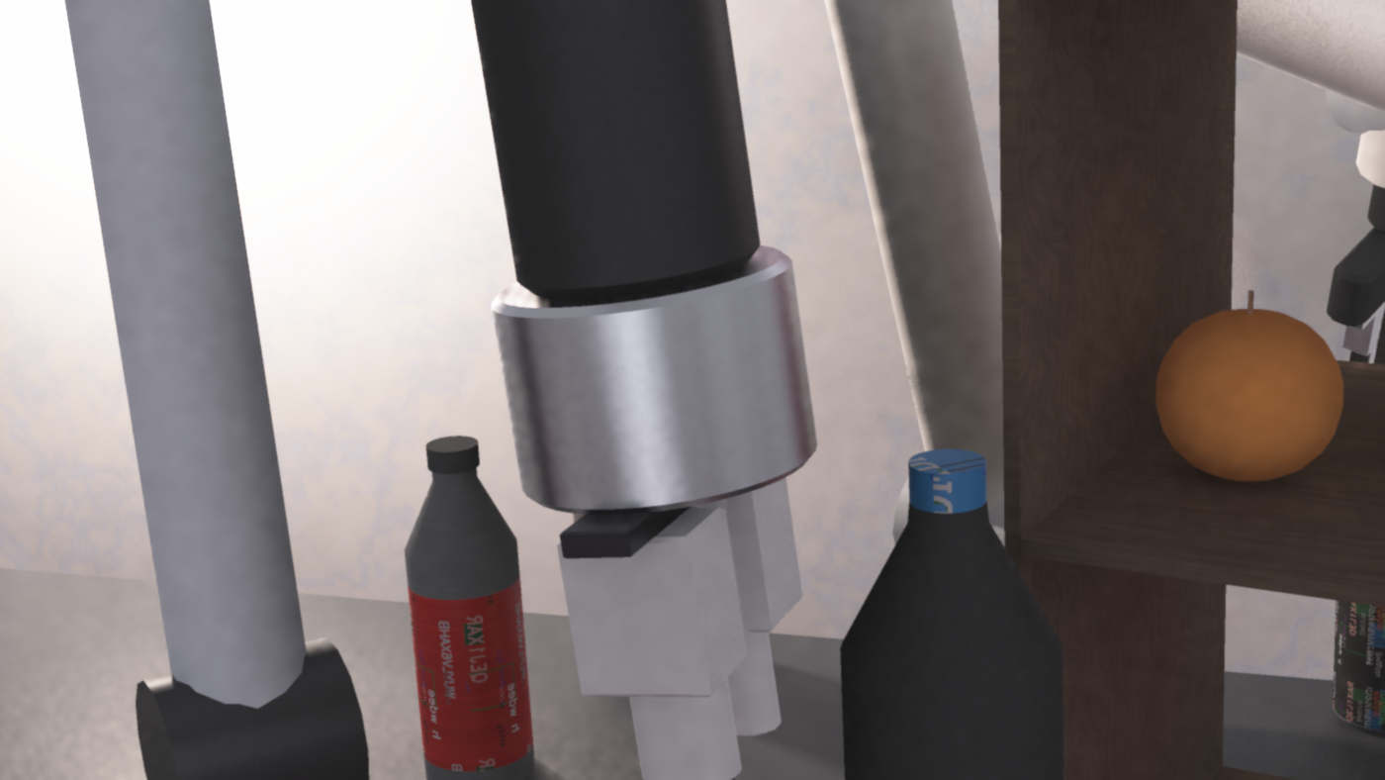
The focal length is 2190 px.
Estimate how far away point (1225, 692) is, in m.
1.357
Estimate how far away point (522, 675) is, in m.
1.279
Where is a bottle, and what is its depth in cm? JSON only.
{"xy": [468, 626], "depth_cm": 124.7}
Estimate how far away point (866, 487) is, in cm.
176.0
